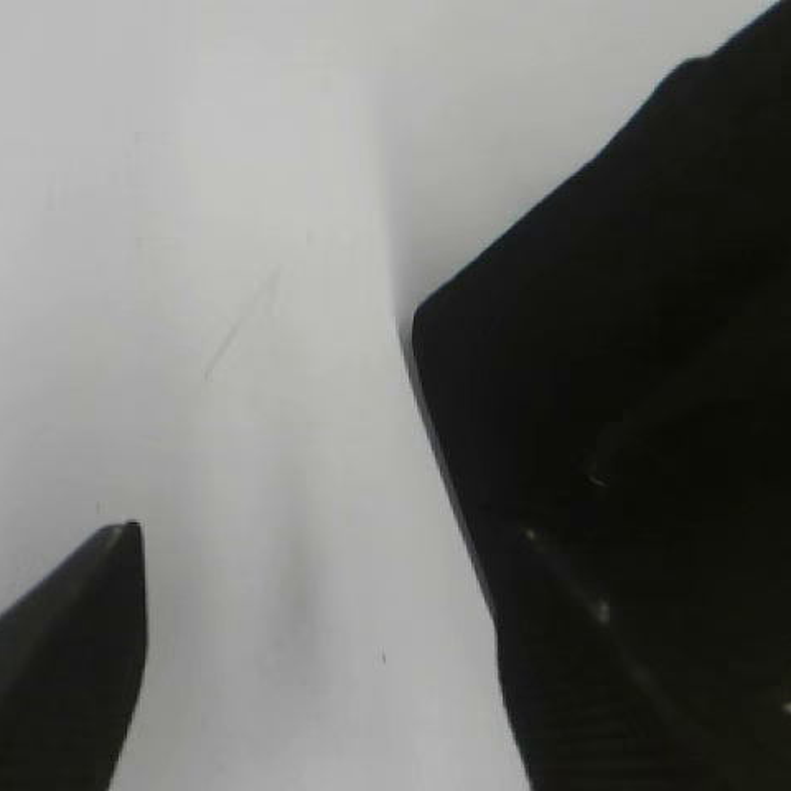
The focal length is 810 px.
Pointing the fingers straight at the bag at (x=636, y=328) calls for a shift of 7 cm to the right and 1 cm up.
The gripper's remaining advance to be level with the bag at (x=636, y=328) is 8 cm.
